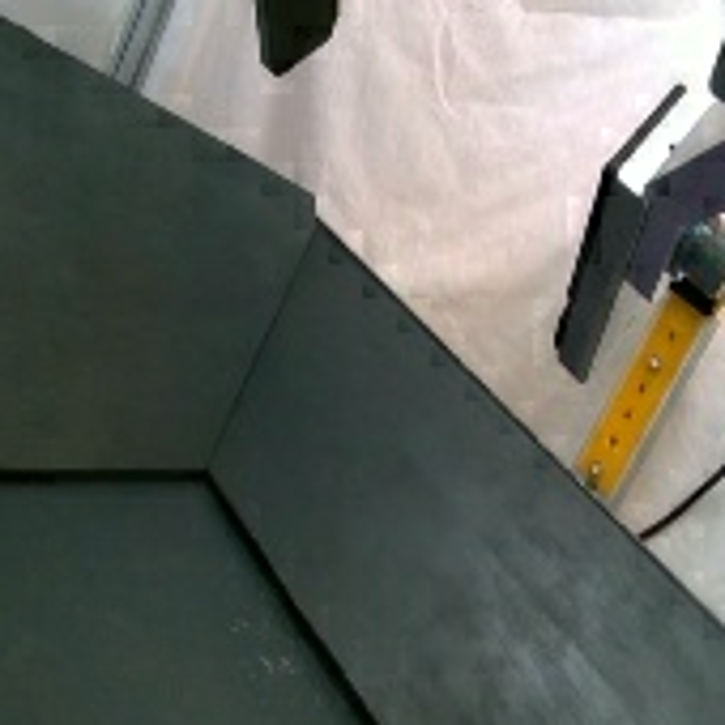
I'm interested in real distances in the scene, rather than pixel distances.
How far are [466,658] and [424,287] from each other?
315 millimetres

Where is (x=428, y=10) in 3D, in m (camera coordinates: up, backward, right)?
(0.299, -0.735, 0.075)

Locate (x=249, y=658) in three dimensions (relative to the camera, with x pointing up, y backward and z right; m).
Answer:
(-0.132, -0.408, -0.067)

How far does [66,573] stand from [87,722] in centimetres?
7.6

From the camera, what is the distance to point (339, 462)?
1.672 ft

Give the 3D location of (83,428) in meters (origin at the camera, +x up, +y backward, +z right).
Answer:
(-0.031, -0.426, -0.175)

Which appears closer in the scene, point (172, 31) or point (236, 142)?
point (236, 142)

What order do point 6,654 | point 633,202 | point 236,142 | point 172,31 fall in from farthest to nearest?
point 172,31
point 236,142
point 6,654
point 633,202

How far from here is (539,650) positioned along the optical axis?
1.429ft

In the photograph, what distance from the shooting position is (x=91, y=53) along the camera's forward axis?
0.949 metres

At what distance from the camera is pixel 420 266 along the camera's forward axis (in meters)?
0.687

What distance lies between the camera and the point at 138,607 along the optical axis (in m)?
0.385

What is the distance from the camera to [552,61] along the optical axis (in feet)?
2.192

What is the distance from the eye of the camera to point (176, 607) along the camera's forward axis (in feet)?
1.321

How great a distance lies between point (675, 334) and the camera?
51.8cm

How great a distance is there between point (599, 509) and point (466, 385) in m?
0.124

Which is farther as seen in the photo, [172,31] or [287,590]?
[172,31]

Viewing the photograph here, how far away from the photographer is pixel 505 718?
1.361 ft

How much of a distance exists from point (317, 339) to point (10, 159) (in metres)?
0.256

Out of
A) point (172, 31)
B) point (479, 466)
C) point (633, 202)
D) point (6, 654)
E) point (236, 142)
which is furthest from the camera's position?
point (172, 31)

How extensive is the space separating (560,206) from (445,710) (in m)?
0.363

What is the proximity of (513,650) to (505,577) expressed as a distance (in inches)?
1.51

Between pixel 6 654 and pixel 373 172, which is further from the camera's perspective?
pixel 373 172
